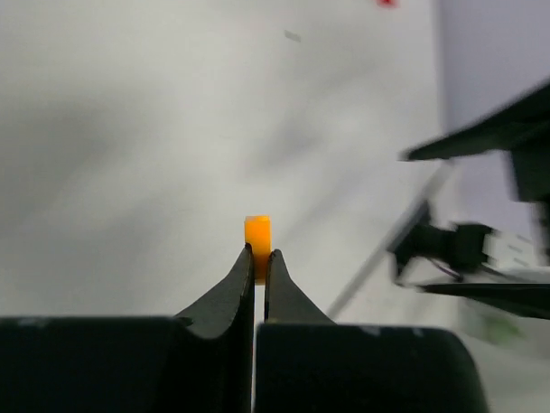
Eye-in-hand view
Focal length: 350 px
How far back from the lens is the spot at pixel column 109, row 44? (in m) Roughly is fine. 0.24 meters
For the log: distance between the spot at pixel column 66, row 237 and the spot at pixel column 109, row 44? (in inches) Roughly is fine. 5 inches
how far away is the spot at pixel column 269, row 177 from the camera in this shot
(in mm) 375 millimeters
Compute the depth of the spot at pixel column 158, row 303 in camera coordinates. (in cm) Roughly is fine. 29 centimeters
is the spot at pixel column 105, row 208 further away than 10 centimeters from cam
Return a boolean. true
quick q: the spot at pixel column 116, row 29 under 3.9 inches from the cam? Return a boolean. false
